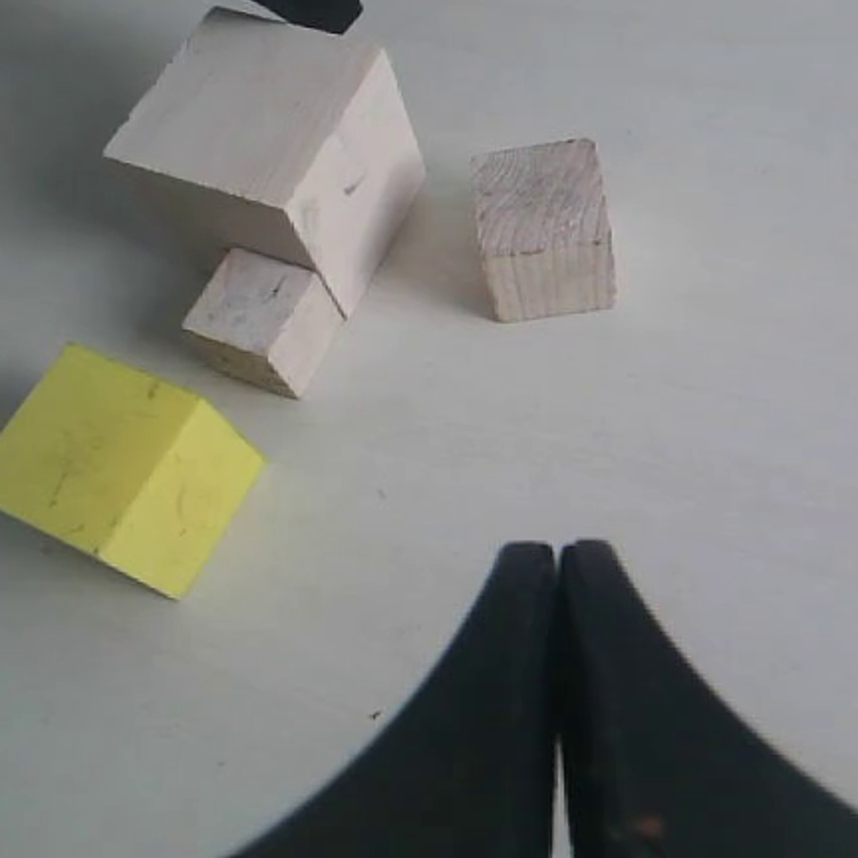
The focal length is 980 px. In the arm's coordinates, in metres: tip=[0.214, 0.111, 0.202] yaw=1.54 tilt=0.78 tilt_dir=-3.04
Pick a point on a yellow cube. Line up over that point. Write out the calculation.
Yellow cube: pixel (118, 461)
Where the gripper would land: (622, 723)
Offset right in the image ~ -0.163 m
Offset up in the image ~ 0.078 m
Image right, in the arm's axes = (cos(yaw), sin(yaw)) = (cos(1.54), sin(1.54)) = (0.031, 1.000)
Image up, in the arm's axes = (-sin(yaw), cos(yaw)) = (-1.000, 0.031)
Move = offset right * image right + offset up * image up = -0.163 * (0.031, 1.000) + 0.078 * (-1.000, 0.031) = (-0.083, -0.161) m
Goal = tip + move = (0.214, 0.111) + (-0.083, -0.161) = (0.131, -0.050) m
Distance to move = sqrt((-0.083)**2 + (-0.161)**2) = 0.181 m
Lined up to begin with (within 0.02 m)? 0.181 >= 0.02, so no
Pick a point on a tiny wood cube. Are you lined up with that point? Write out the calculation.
Tiny wood cube: pixel (545, 243)
Where the gripper would land: (622, 723)
Offset right in the image ~ -0.024 m
Offset up in the image ~ 0.162 m
Image right, in the arm's axes = (cos(yaw), sin(yaw)) = (cos(1.54), sin(1.54)) = (0.031, 1.000)
Image up, in the arm's axes = (-sin(yaw), cos(yaw)) = (-1.000, 0.031)
Move = offset right * image right + offset up * image up = -0.024 * (0.031, 1.000) + 0.162 * (-1.000, 0.031) = (-0.163, -0.019) m
Goal = tip + move = (0.214, 0.111) + (-0.163, -0.019) = (0.051, 0.092) m
Distance to move = sqrt((-0.163)**2 + (-0.019)**2) = 0.164 m
Lined up (within 0.02 m)? 0.164 >= 0.02, so no
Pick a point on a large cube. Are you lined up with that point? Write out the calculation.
Large cube: pixel (273, 142)
Where the gripper would land: (622, 723)
Offset right in the image ~ -0.120 m
Offset up in the image ~ 0.193 m
Image right, in the arm's axes = (cos(yaw), sin(yaw)) = (cos(1.54), sin(1.54)) = (0.031, 1.000)
Image up, in the arm's axes = (-sin(yaw), cos(yaw)) = (-1.000, 0.031)
Move = offset right * image right + offset up * image up = -0.120 * (0.031, 1.000) + 0.193 * (-1.000, 0.031) = (-0.197, -0.114) m
Goal = tip + move = (0.214, 0.111) + (-0.197, -0.114) = (0.017, -0.003) m
Distance to move = sqrt((-0.197)**2 + (-0.114)**2) = 0.228 m
Lined up (within 0.02 m)? 0.228 >= 0.02, so no
